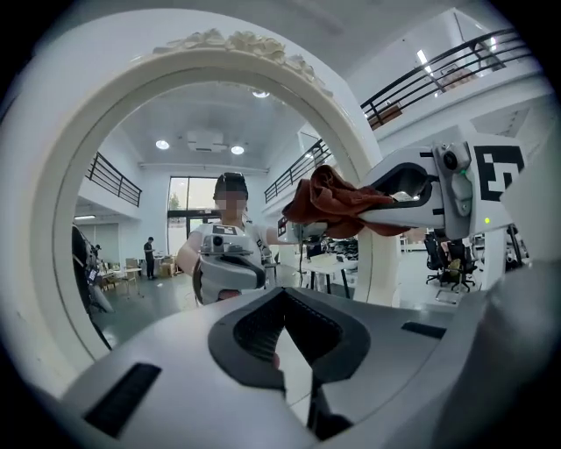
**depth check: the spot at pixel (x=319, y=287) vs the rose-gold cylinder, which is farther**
I can't find the rose-gold cylinder in this picture.

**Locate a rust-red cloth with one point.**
(x=330, y=206)

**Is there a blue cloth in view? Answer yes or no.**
No

